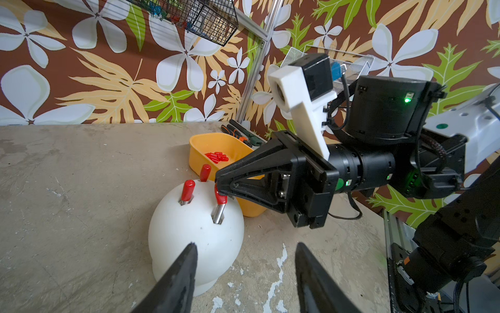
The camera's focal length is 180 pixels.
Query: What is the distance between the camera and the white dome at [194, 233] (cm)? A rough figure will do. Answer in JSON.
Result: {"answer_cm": 17}
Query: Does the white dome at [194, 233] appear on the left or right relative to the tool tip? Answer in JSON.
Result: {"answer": "left"}
